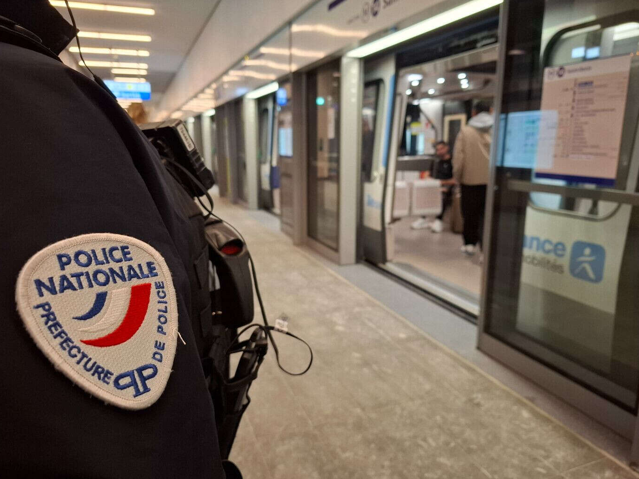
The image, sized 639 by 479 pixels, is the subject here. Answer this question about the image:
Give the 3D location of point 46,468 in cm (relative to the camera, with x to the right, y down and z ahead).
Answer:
(-21, 18, 35)

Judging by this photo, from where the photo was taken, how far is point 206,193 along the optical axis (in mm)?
1072

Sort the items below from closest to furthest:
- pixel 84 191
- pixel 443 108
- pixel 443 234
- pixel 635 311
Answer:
1. pixel 84 191
2. pixel 635 311
3. pixel 443 234
4. pixel 443 108

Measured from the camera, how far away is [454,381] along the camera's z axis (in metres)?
2.57

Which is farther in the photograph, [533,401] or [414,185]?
[414,185]

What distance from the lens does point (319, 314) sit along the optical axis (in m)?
3.56

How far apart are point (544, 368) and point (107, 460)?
254 centimetres

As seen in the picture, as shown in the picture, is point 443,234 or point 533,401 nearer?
point 533,401

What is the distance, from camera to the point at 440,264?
5.08 m

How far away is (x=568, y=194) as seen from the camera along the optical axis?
2.28 metres

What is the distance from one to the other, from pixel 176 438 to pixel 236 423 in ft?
2.13

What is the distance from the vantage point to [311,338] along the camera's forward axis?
3.13 metres

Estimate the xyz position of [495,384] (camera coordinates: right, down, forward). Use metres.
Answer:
(0.97, 0.80, 2.52)

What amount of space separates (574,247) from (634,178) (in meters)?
0.48

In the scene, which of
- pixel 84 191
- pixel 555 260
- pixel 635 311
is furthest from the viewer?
pixel 555 260

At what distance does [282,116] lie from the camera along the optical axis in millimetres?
7024

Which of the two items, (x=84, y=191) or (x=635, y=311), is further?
(x=635, y=311)

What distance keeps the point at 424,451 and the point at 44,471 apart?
194 cm

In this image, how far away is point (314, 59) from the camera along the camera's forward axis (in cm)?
479

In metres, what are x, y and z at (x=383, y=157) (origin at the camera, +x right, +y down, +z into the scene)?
(0.64, -0.83, 4.62)

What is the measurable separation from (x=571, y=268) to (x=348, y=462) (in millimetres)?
1503

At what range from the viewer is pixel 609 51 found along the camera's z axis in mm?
2050

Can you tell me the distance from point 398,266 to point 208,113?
9.49m
